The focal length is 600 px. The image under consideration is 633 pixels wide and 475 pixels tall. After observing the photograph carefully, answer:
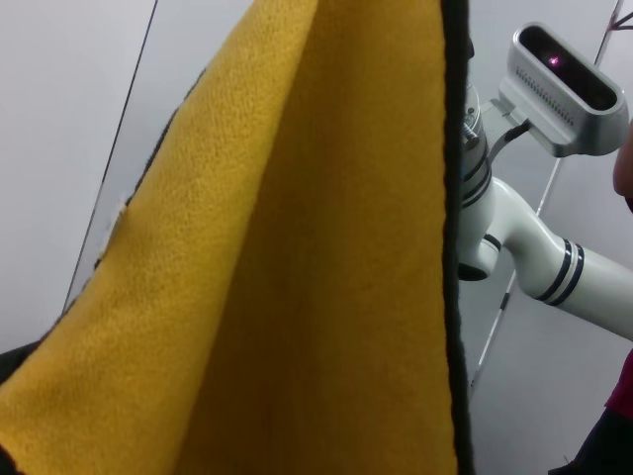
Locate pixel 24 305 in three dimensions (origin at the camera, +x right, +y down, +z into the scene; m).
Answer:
(-0.347, 0.079, 0.739)

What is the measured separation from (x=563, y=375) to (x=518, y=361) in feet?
0.226

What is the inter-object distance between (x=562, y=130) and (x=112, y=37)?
23.72 inches

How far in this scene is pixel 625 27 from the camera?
107.0cm

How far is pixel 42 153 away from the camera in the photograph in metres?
0.690

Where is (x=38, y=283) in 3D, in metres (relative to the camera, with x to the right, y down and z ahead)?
(-0.337, 0.054, 0.753)

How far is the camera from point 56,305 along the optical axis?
807mm

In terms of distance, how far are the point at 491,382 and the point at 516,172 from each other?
363 millimetres

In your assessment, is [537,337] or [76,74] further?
[537,337]

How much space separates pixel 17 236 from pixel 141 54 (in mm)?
292

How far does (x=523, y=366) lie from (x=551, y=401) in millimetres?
67

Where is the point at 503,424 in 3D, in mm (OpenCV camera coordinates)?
(320, 304, 1005)

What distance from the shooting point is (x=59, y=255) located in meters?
0.782

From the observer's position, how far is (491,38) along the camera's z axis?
1.040 m

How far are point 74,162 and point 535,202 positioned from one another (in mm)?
756

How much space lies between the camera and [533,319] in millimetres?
994

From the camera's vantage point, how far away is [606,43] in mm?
1070

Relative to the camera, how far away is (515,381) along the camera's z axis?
3.280 feet

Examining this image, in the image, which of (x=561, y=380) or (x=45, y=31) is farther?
(x=561, y=380)

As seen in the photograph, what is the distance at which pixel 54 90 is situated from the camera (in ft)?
2.227

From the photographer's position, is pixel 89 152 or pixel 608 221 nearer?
pixel 89 152
